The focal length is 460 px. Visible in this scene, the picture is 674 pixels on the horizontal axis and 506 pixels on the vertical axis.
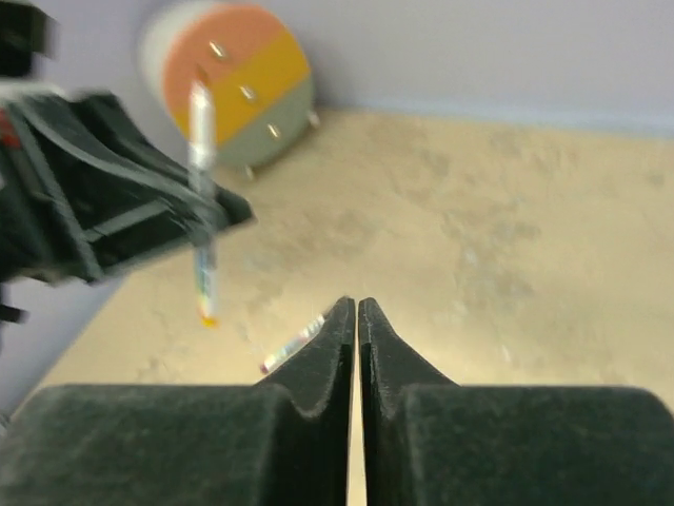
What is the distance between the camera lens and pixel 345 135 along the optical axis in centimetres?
79.2

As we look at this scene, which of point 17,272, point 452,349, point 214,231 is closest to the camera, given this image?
point 214,231

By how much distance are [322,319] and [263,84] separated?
386 millimetres

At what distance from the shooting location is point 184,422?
0.110ft

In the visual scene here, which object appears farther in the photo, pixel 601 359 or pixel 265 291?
pixel 265 291

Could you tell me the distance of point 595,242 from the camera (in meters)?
0.506

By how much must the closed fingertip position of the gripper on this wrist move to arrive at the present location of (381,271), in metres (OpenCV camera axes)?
(0.052, 0.006, 0.444)

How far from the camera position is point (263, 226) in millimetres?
729

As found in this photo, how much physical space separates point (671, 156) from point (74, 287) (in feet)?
2.921

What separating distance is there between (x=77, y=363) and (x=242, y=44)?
0.536 meters

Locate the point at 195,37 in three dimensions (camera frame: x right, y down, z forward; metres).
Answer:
(-0.196, -0.298, 0.641)

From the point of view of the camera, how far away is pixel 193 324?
660 millimetres

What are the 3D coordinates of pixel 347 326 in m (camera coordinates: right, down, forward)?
(0.003, 0.018, 0.114)

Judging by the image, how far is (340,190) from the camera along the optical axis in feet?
2.339

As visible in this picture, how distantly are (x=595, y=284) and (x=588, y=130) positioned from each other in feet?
0.815

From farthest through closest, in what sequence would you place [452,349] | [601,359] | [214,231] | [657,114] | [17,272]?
[657,114], [452,349], [601,359], [17,272], [214,231]

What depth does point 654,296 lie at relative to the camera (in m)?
0.449

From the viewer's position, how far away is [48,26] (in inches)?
9.96

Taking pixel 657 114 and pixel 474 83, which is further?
pixel 474 83

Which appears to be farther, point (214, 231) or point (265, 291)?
point (265, 291)

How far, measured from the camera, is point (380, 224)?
0.643 metres

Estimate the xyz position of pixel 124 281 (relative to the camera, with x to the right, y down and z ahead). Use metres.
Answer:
(-0.354, 0.049, 0.776)

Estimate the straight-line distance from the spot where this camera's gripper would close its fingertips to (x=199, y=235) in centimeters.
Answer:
10.7

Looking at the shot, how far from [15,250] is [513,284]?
0.462 meters

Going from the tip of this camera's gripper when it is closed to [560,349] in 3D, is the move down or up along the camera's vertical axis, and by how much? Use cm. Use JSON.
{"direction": "down", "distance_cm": 8.1}

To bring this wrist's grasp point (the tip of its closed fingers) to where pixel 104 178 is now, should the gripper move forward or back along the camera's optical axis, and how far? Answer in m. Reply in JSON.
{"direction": "forward", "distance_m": 0.088}

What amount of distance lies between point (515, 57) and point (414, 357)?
628 mm
